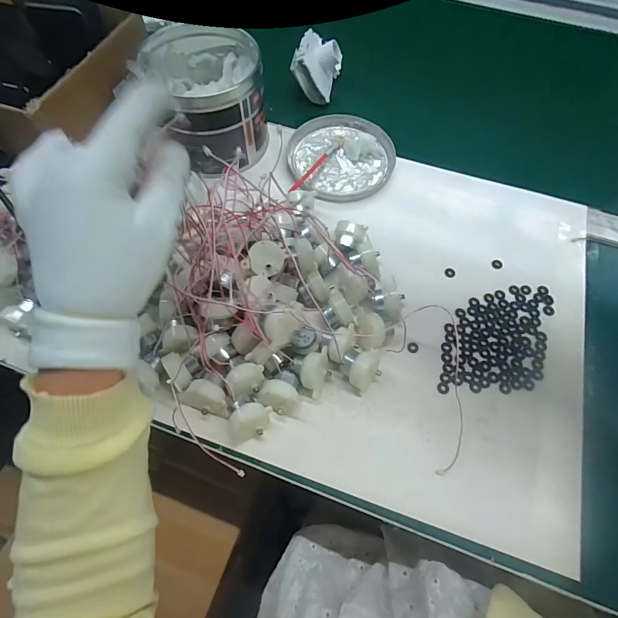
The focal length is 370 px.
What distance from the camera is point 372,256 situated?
36.8 cm

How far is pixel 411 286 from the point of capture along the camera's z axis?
1.255 ft

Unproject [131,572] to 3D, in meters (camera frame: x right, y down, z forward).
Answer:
(-0.113, 0.169, 0.237)

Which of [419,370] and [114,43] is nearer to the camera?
[419,370]

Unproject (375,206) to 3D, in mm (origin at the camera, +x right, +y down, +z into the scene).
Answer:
(75, -117, 422)

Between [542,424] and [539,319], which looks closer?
[542,424]

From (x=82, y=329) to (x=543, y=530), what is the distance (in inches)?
14.02

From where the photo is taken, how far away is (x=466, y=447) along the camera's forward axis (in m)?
0.310

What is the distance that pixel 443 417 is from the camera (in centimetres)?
32.6

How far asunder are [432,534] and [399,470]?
5.1 cm

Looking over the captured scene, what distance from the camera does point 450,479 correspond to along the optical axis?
30.2cm

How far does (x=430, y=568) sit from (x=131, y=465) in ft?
0.842

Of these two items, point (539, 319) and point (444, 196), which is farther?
point (444, 196)

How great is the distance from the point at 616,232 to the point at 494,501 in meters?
0.331

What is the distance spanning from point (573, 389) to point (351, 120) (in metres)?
0.391

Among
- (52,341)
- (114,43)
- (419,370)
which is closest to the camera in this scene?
(52,341)

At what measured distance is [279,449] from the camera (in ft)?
1.030

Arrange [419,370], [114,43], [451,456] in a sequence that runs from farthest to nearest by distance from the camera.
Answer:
[114,43], [419,370], [451,456]

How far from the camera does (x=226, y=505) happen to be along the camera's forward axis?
0.501 meters

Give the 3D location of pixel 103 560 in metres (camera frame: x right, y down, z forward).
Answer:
(-0.123, 0.151, 0.223)

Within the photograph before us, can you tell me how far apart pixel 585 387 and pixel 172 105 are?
40.9 centimetres

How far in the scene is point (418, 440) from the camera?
317mm

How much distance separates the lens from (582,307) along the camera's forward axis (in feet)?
1.230
